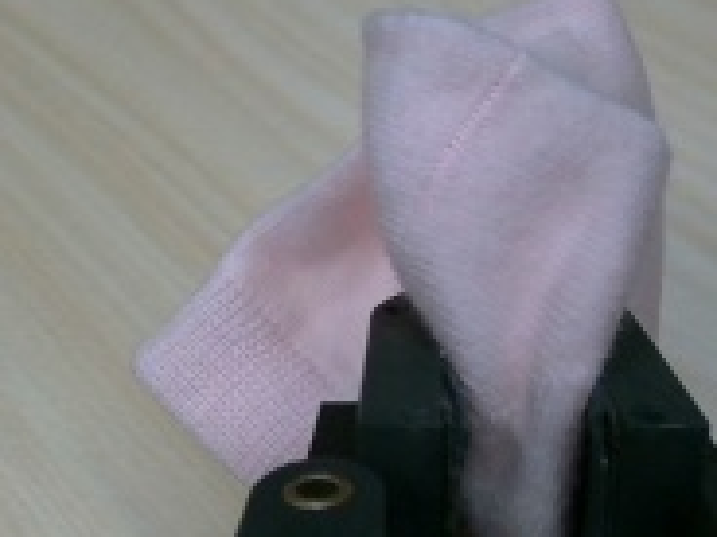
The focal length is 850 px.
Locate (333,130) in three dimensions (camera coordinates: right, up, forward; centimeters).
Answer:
(-0.6, 3.4, 21.2)

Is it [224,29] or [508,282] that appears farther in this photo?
[224,29]

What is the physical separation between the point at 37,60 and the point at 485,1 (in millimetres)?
122

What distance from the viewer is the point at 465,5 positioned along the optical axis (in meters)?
0.224

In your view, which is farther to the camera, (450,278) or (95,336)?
(95,336)

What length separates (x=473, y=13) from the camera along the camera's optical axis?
0.222 metres

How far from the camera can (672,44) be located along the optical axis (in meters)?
0.207

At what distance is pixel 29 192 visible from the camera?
21.8 centimetres

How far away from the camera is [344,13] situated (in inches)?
9.03

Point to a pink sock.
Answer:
[512,208]

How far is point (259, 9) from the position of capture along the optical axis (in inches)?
9.25

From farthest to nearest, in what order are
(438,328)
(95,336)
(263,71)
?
(263,71)
(95,336)
(438,328)

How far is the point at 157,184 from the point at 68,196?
0.023 m

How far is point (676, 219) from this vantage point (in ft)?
0.608

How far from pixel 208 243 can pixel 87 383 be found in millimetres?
42

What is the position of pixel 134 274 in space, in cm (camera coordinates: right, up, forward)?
(-5.2, -0.2, 20.2)

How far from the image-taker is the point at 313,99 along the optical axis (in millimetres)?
217

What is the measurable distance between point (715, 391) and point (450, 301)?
4.02 inches
